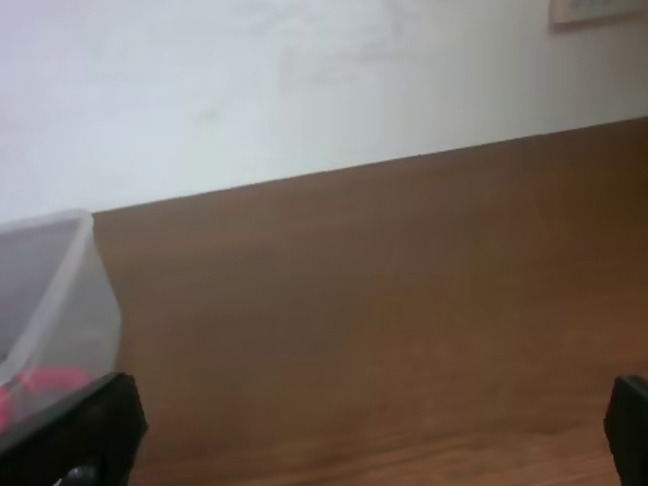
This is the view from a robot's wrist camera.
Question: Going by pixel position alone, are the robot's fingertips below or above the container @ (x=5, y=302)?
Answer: Below.

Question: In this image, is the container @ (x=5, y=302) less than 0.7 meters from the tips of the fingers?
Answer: Yep.

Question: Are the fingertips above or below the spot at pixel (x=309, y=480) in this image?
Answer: Above.

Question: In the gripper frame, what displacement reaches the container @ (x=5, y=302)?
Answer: Left 0.288 meters, down 0.146 meters, forward 0.244 meters.

